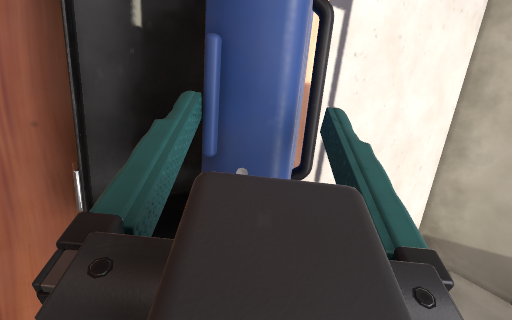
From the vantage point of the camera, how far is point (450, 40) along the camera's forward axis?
2305 millimetres

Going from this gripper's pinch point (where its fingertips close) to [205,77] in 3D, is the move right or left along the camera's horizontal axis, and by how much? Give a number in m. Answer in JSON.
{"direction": "left", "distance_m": 0.032}

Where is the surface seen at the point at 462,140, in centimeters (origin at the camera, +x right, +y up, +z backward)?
(197.1, 18.6, -266.8)

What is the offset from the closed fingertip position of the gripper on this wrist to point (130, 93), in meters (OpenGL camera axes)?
(-0.180, 0.065, -0.226)

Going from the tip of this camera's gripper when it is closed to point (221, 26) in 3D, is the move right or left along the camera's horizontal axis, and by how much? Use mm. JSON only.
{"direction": "left", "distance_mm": 23}

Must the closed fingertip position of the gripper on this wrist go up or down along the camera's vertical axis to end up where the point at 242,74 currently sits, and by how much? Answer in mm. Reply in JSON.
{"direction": "up", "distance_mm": 21}

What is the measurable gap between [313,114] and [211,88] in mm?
118

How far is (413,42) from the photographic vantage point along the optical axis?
2.040 metres

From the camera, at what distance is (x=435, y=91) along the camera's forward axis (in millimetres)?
2410

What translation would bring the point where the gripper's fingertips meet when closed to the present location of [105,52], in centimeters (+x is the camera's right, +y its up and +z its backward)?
(-19.9, 11.1, -19.6)

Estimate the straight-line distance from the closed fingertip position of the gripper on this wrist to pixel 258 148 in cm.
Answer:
2.2

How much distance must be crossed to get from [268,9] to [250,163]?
8.6 centimetres

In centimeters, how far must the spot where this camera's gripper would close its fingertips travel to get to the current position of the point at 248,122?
1.0

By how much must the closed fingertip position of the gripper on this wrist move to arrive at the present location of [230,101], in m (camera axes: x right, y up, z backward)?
(-0.019, 0.006, 0.002)

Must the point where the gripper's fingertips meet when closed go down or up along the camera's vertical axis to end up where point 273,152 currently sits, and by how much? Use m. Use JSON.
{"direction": "down", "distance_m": 0.024}

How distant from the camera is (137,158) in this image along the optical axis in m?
0.103

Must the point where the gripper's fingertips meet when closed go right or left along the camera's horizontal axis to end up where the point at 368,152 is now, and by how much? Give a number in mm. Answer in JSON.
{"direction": "right", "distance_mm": 46}

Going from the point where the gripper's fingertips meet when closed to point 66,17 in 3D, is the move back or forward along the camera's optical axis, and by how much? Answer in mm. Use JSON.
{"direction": "forward", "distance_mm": 74}

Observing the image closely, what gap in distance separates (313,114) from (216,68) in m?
0.118

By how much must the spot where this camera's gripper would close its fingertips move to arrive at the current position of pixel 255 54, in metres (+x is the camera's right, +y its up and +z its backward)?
(-0.004, 0.030, 0.011)
